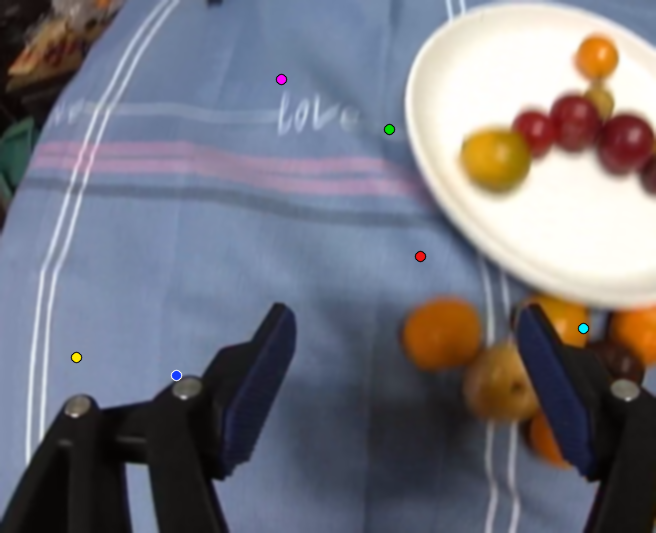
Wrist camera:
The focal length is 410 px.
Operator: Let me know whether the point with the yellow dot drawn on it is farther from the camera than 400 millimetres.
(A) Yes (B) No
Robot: (B) No
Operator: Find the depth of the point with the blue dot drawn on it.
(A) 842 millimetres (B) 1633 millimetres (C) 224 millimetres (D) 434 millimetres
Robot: (C) 224 millimetres
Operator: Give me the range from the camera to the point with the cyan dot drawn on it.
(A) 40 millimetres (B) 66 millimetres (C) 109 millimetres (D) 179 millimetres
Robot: (D) 179 millimetres
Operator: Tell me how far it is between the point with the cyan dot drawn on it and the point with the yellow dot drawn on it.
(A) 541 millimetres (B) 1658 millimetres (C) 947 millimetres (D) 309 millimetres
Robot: (D) 309 millimetres
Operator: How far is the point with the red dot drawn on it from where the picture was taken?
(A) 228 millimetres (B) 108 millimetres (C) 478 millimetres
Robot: (A) 228 millimetres
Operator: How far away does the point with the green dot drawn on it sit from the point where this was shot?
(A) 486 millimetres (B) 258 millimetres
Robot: (B) 258 millimetres
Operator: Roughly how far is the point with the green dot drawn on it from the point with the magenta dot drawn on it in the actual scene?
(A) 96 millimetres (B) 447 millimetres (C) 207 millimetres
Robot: (A) 96 millimetres
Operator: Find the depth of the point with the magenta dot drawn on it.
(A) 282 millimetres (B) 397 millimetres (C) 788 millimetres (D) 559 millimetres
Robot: (A) 282 millimetres
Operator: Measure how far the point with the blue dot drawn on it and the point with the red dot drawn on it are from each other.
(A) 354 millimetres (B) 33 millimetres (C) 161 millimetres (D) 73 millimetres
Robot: (C) 161 millimetres
